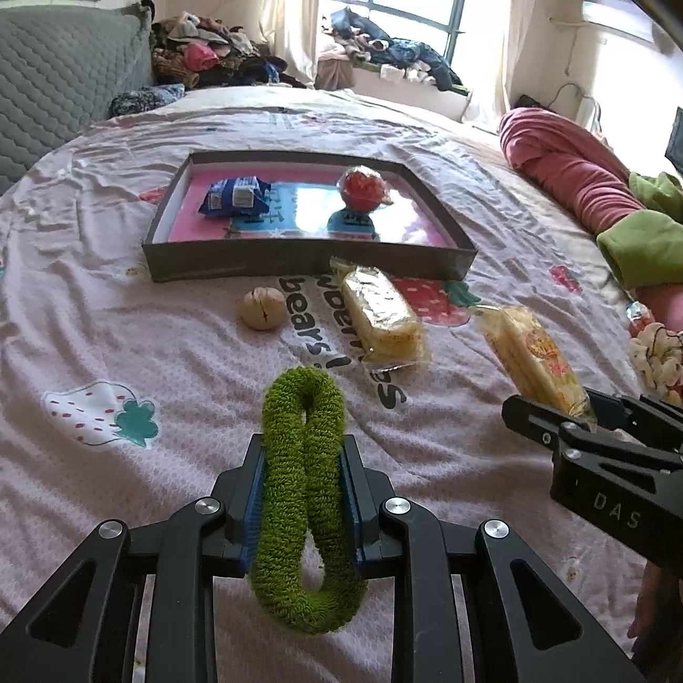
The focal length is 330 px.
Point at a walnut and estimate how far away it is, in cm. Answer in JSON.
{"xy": [262, 309], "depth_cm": 21.7}
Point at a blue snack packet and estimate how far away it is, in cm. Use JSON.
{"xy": [235, 196], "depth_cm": 29.2}
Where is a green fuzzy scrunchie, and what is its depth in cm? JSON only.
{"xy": [306, 473], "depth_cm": 10.3}
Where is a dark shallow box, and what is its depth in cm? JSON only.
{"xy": [311, 260], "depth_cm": 25.9}
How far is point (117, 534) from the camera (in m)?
0.062
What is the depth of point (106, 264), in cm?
25.1
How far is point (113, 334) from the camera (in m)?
0.203
